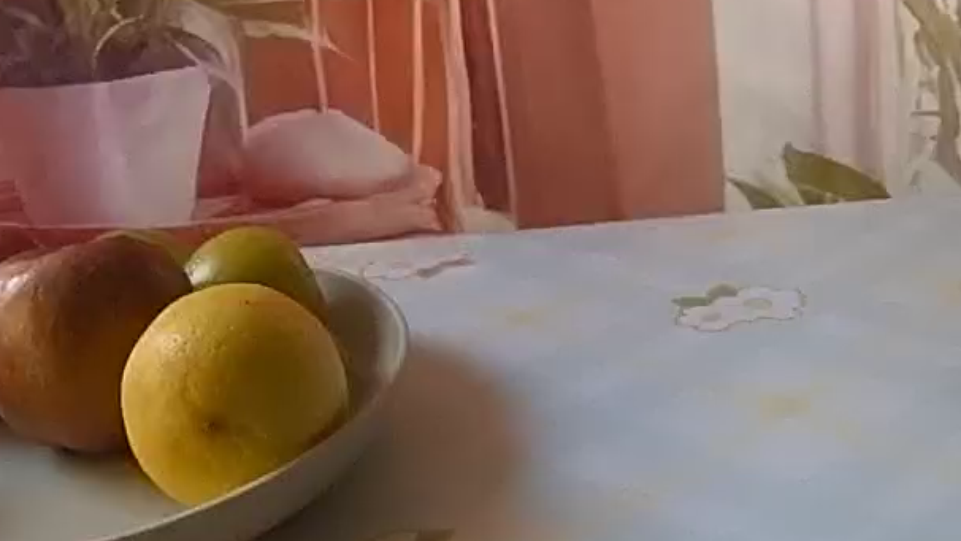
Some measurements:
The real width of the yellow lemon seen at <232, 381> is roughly 6 cm.
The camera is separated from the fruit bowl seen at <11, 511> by 32 cm.
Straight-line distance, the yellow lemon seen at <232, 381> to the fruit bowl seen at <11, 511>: 9 cm.
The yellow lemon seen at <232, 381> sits 28 cm from the camera.
